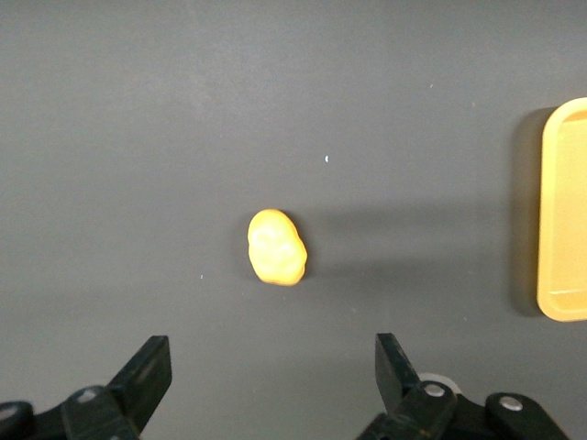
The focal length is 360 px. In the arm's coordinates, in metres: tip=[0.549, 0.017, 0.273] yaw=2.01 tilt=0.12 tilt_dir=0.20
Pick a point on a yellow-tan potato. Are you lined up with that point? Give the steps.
Yellow-tan potato: pixel (275, 248)
Spot straight below the gripper: (293, 232)
Offset right in the picture ≈ -0.020 m
Offset up in the picture ≈ -0.017 m
Picture right, in the arm's axes = (cos(yaw), sin(yaw)) = (cos(2.01), sin(2.01)) = (-0.425, 0.905)
Picture up, in the arm's axes = (-sin(yaw), cos(yaw)) = (-0.905, -0.425)
Move = offset right × picture right + offset up × picture up = -0.020 × (-0.425, 0.905) + (-0.017) × (-0.905, -0.425) = (0.024, -0.011) m
New position = tip + move = (0.549, 0.017) + (0.024, -0.011) = (0.573, 0.006) m
Distance to move = √(0.024² + (-0.011)²) = 0.026 m
Lined up (within 0.02 m)? 0.026 ≥ 0.02, so no
